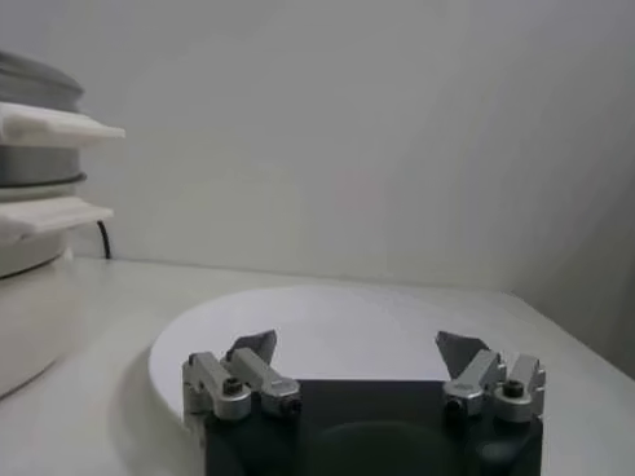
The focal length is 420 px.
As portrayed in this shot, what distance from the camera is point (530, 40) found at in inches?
23.47

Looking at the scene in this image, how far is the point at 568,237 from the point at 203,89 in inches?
23.83

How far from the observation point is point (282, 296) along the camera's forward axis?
0.484 metres

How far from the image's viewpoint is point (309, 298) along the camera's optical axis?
496 mm

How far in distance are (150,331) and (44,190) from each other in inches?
7.17

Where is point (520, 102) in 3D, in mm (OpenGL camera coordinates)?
(303, 201, -614)

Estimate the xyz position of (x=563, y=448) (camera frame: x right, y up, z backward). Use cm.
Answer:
(17.9, -15.3, -29.7)

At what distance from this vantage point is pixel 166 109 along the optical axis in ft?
2.027

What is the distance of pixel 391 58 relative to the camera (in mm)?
601

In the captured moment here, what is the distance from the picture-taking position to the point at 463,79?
60.7 centimetres

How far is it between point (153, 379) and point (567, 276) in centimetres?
64.7

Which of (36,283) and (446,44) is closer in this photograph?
(36,283)

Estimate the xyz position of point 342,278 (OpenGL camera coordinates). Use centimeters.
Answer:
(3.9, -6.4, -66.9)

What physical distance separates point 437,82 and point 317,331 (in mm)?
402

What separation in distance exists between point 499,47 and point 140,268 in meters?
0.613

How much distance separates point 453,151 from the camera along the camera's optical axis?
628 mm

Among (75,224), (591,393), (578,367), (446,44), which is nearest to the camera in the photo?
(75,224)

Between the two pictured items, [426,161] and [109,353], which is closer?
[109,353]

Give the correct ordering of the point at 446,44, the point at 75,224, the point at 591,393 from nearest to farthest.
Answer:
the point at 75,224 < the point at 591,393 < the point at 446,44

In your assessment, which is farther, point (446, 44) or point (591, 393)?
point (446, 44)

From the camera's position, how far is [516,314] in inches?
22.46

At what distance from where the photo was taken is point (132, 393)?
323 millimetres

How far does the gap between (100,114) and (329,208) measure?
1.168 feet
